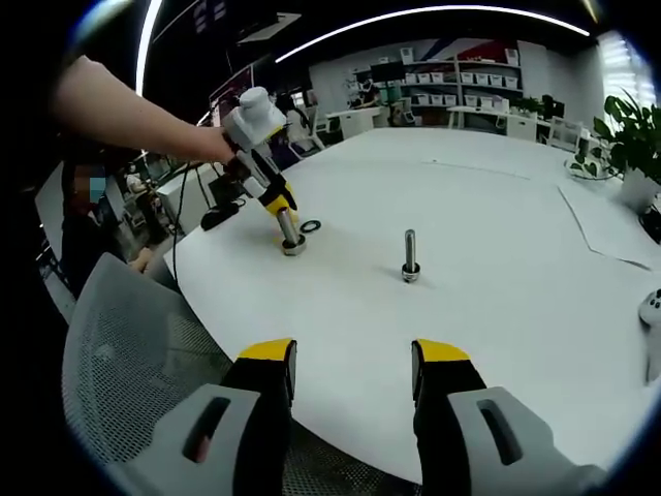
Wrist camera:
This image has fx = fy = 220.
how far pixel (383,343) from pixel (463,359)
(Unit: cm) Digits only.
Answer: 11
What distance is pixel (463,359) from the camera at? (Unit: cm) Digits only.
Answer: 8
depth of pixel (364,239)
(Unit: cm) Digits only.
Answer: 31
From where the camera sits, does pixel (357,92) lie nearer than pixel (349,219)?
Answer: no
Pixel (383,343) or pixel (386,95): which one is farther away from the camera?
Answer: pixel (386,95)
